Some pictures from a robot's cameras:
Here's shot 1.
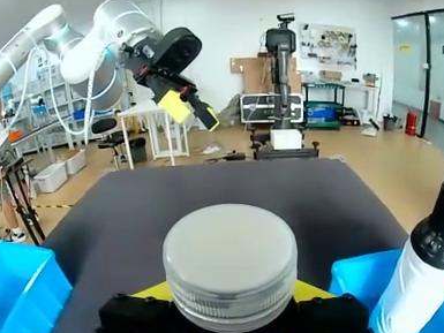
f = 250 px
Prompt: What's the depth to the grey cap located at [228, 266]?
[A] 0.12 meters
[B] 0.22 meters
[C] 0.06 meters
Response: C

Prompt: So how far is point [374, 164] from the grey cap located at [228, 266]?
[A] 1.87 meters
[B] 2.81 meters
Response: B

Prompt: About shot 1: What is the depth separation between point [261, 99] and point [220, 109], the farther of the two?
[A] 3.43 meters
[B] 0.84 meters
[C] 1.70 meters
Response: B

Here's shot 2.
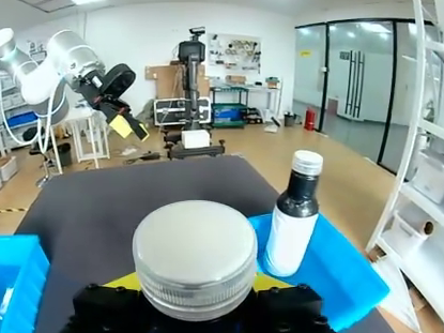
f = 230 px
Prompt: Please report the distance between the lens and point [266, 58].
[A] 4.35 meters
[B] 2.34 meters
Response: A

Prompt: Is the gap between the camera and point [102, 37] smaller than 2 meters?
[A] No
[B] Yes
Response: A

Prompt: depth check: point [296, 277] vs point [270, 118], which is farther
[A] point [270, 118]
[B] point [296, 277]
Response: A

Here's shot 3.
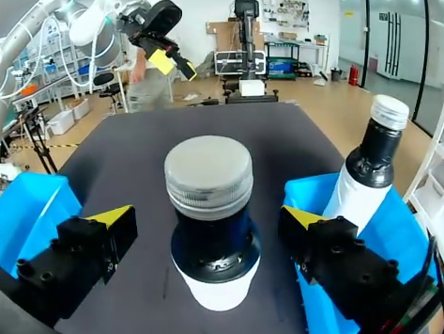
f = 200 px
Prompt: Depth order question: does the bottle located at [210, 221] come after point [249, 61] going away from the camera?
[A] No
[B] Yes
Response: A

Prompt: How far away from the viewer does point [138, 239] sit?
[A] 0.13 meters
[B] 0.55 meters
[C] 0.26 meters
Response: C

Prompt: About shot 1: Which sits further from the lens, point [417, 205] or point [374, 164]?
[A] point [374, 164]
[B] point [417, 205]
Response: A

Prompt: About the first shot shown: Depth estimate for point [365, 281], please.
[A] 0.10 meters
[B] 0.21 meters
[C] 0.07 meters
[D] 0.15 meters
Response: B

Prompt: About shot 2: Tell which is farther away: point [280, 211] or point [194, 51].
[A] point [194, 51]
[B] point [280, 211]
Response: A

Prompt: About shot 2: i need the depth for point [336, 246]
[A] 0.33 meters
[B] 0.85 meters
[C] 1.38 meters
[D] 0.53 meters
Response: A

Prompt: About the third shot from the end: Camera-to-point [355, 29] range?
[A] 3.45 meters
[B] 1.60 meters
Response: A

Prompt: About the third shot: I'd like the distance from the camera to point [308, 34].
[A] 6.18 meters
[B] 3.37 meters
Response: B

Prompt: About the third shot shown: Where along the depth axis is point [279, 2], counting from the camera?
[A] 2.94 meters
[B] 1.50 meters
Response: A

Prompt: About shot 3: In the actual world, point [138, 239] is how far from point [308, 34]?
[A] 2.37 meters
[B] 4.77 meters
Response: B

